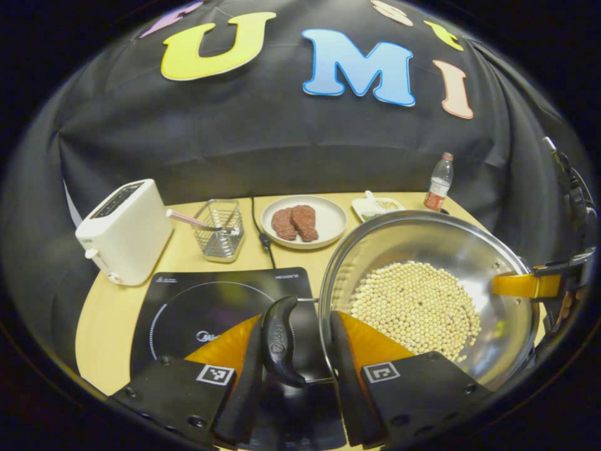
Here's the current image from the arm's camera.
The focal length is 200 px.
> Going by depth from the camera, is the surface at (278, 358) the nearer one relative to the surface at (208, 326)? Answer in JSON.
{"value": true}
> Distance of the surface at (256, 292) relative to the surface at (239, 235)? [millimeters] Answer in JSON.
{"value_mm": 198}
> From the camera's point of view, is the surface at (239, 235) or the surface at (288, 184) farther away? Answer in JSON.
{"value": "surface at (288, 184)"}
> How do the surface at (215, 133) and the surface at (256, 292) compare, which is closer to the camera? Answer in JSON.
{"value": "surface at (256, 292)"}
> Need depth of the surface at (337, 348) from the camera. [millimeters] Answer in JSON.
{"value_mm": 91}
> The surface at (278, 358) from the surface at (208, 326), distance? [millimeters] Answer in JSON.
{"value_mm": 197}
